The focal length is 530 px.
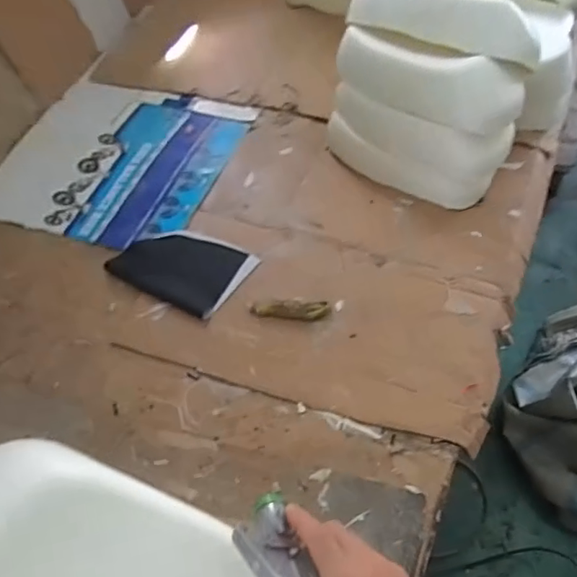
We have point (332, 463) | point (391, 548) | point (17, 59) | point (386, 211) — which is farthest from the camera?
point (17, 59)

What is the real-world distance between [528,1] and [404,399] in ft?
3.49

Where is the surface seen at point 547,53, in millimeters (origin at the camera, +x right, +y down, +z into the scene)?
(603, -524, 1238)

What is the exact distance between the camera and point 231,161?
1.29 meters

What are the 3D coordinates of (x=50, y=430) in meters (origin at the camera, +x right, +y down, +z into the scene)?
(-0.377, 0.245, 0.912)

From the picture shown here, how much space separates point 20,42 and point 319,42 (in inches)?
27.04

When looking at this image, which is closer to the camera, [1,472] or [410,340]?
[1,472]

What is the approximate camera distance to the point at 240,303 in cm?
104.3

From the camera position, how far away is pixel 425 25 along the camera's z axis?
41.48 inches

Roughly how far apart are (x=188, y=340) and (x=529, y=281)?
133.2 centimetres

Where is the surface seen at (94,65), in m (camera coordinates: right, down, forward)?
(-0.468, -0.540, 1.591)

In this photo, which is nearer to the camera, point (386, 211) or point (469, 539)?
point (386, 211)

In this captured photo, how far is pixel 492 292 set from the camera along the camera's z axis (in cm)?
95.7

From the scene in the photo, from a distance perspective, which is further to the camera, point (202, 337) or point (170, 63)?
point (170, 63)

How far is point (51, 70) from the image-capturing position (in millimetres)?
1512

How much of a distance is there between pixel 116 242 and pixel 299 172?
0.41m

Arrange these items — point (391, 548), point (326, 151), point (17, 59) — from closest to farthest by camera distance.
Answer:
point (391, 548) → point (326, 151) → point (17, 59)

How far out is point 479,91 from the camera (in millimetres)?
981

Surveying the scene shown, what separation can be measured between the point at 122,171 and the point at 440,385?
34.34 inches

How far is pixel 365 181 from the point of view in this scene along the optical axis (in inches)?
47.12

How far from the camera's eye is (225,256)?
112.6cm

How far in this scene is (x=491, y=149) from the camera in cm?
104.9

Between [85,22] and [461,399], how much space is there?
1.37 meters
